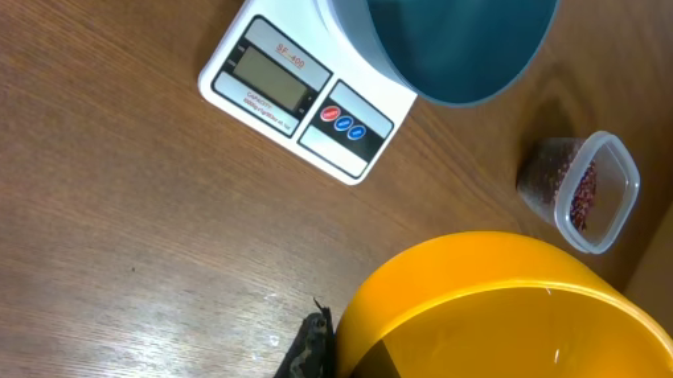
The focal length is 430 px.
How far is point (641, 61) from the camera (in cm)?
60.1
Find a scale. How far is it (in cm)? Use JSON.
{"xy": [287, 78], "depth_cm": 29.1}
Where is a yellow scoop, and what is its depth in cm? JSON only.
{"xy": [520, 342], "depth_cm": 11.1}
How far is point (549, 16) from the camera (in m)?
0.29
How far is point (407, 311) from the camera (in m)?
0.07
